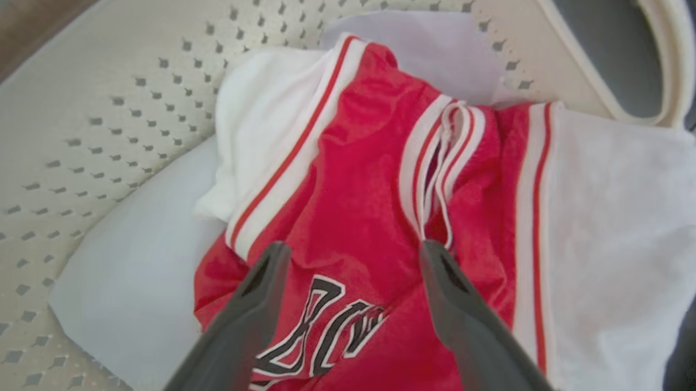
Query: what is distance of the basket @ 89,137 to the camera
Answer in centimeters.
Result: About 15.4 cm from the camera.
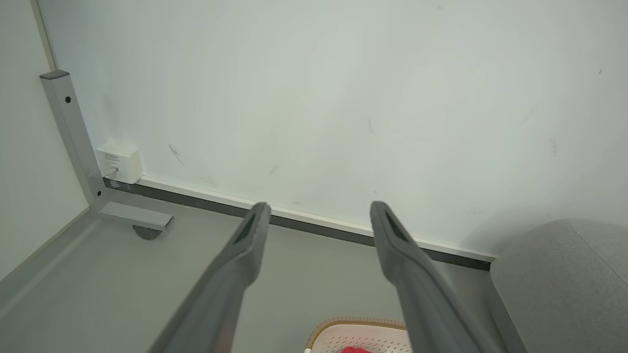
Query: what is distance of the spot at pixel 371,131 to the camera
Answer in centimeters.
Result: About 58.8 cm from the camera.
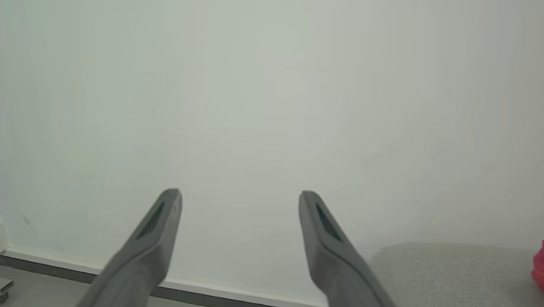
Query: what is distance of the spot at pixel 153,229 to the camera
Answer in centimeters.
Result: About 8.4 cm from the camera.
